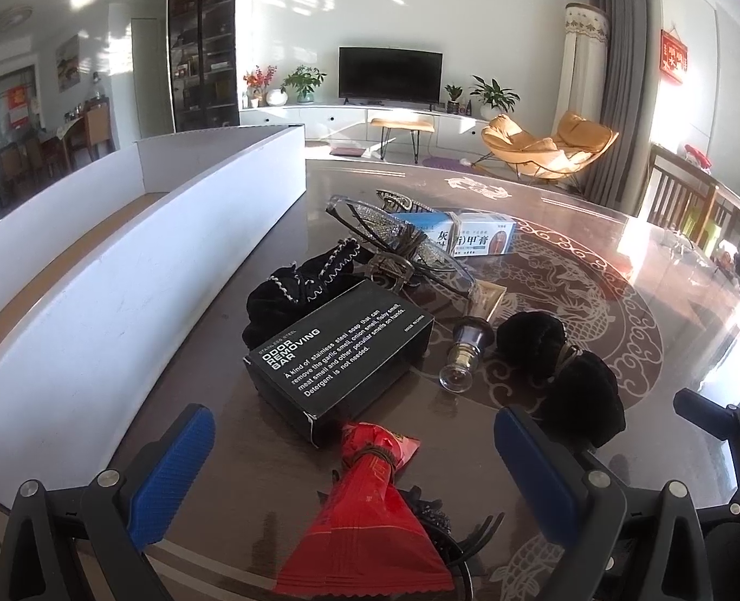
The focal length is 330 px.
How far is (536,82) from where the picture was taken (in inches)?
85.83

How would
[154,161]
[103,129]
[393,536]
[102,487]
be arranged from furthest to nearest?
[103,129]
[154,161]
[393,536]
[102,487]

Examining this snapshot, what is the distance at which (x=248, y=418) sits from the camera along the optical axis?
0.18 metres

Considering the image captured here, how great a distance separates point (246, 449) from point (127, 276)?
118mm

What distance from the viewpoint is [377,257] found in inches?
9.97

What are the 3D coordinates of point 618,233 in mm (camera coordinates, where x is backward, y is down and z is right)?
(-464, -122, 443)

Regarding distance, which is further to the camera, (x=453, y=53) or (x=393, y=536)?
(x=453, y=53)

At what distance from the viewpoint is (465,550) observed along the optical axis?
12.1 centimetres

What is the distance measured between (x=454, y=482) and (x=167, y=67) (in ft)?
12.70

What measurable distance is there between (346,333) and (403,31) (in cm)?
306.3

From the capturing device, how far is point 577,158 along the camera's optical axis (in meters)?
1.68

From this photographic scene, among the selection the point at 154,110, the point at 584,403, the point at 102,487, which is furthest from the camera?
the point at 154,110

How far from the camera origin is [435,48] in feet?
7.23

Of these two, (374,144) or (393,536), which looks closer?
(393,536)

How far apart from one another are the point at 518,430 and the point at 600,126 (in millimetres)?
2439

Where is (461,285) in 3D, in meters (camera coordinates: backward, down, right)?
(-0.253, -0.012, 0.071)

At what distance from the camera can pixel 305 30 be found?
2.23 m

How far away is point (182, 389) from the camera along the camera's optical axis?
0.613ft

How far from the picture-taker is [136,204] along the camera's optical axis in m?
0.43

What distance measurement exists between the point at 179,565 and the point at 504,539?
162 mm

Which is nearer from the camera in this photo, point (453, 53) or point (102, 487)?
point (102, 487)

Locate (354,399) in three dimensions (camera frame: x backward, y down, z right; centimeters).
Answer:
(-16.6, 5.1, -0.8)

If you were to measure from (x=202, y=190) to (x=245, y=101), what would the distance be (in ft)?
10.45
